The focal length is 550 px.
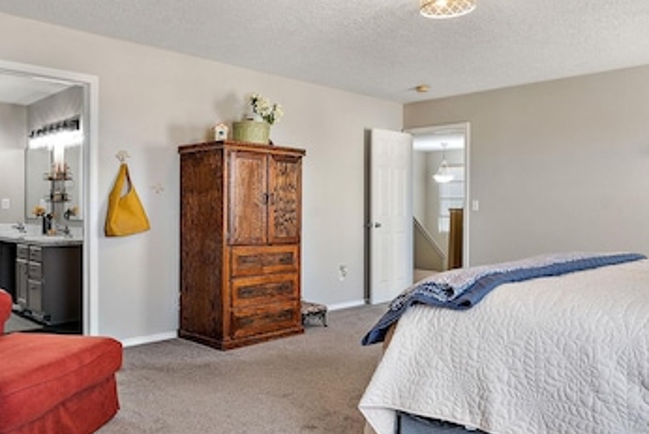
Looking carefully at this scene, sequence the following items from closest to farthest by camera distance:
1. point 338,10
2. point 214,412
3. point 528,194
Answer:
1. point 214,412
2. point 338,10
3. point 528,194

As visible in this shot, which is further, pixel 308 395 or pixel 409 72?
pixel 409 72

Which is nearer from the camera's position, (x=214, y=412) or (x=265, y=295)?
(x=214, y=412)

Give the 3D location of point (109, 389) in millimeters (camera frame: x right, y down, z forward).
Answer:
(-1103, 878, 2751)

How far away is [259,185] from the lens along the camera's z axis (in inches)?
178

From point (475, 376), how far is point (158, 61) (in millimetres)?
3639

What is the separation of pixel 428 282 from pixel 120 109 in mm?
3049

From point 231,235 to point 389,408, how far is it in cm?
248

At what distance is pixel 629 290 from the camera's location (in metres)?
2.12

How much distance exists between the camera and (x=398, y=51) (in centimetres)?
455

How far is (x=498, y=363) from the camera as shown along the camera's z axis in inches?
76.0

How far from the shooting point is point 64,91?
563 centimetres

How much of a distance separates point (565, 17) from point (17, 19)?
3.72 metres

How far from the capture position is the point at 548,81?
567 centimetres

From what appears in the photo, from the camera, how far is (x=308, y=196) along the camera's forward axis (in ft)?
18.9

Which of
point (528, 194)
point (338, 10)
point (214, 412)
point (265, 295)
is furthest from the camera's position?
point (528, 194)

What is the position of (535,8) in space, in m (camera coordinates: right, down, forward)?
(1.33, -1.34, 3.61)

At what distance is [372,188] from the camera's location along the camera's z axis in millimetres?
6291

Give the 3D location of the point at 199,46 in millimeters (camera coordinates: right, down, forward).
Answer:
(-1016, -1377, 4350)

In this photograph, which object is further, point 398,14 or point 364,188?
point 364,188

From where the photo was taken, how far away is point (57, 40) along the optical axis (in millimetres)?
3837

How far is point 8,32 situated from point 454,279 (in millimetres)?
3340

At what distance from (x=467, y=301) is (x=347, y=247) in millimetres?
4190
